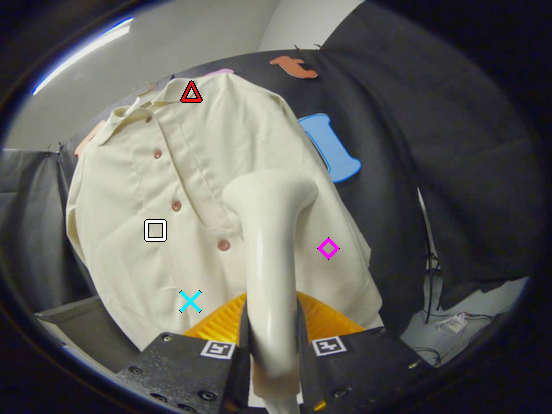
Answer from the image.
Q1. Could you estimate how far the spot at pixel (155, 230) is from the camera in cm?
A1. 20.1

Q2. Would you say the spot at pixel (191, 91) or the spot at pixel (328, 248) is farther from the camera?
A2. spot at pixel (191, 91)

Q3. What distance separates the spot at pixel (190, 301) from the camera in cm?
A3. 18.1

